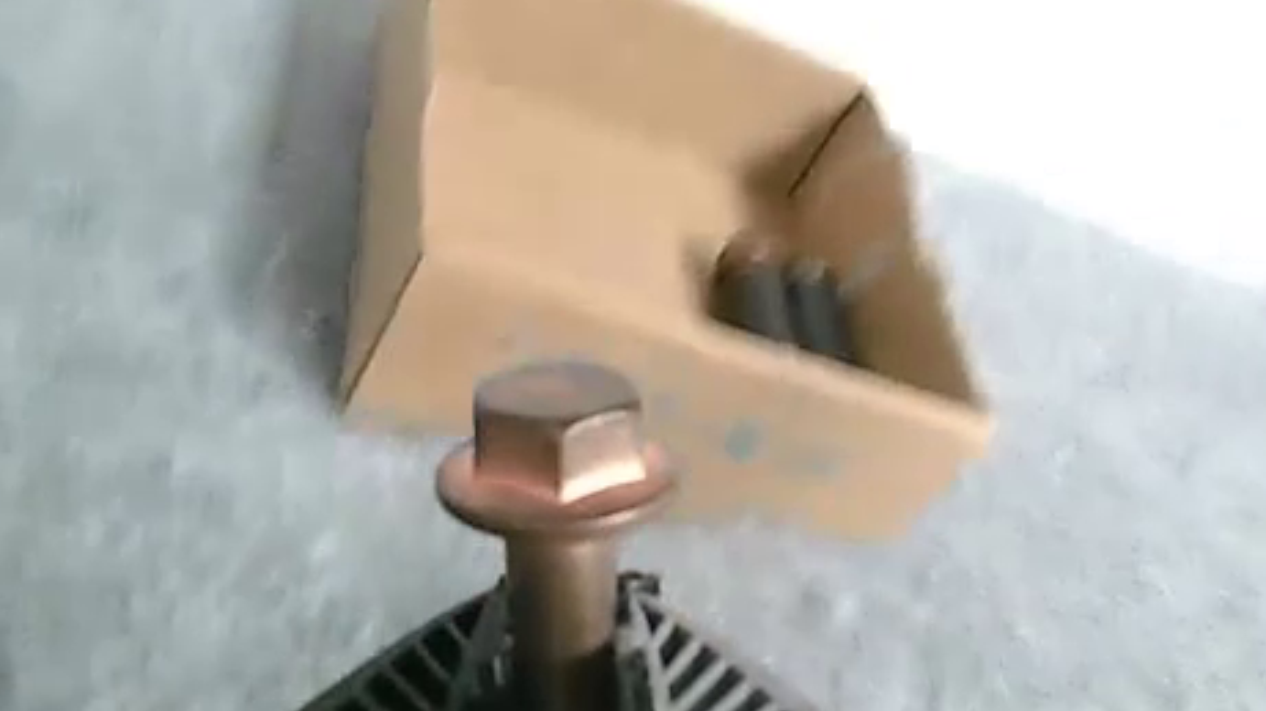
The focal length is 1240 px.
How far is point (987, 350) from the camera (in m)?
0.43
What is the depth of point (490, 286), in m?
0.25
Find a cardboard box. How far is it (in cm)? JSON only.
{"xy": [578, 135], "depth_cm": 39.2}
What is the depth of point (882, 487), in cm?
31.5
